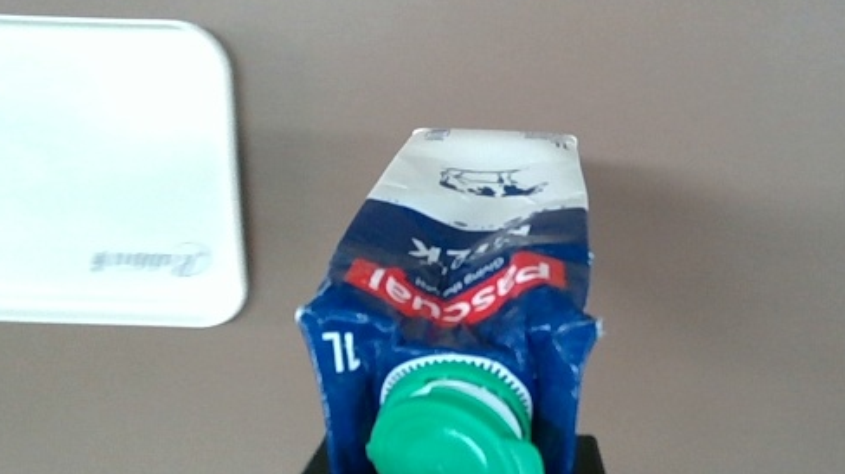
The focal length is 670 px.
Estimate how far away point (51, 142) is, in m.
0.468
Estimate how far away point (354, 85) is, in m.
0.460
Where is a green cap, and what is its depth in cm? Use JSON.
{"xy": [452, 450], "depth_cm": 11.4}
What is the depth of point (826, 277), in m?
0.497
